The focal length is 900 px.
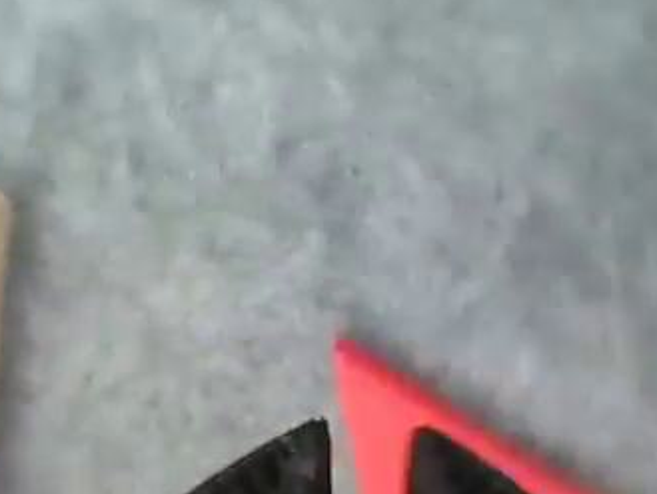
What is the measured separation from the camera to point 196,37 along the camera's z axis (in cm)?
15.2

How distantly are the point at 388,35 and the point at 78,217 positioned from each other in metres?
0.062

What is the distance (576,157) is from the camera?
0.156 metres

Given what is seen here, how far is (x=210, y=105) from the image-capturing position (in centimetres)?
15.5

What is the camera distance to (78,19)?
15.2 cm

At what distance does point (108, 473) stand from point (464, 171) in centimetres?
8.9

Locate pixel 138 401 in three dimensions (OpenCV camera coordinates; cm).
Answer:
(-3.6, 2.9, 17.2)

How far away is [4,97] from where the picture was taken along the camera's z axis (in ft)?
0.512

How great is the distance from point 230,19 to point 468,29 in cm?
3.9

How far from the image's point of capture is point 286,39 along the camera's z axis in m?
0.152

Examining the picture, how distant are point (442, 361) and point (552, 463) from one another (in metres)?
0.031

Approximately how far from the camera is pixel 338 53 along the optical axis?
0.152 m

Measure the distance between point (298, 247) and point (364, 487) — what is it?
49mm

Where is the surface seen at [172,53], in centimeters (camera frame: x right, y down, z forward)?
(-2.5, -3.2, 15.3)

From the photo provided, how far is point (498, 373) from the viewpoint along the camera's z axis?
0.551 ft

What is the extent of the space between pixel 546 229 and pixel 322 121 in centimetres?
4.4

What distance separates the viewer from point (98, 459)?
17.5 centimetres

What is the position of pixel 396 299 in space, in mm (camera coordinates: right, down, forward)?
(12, 9, 164)
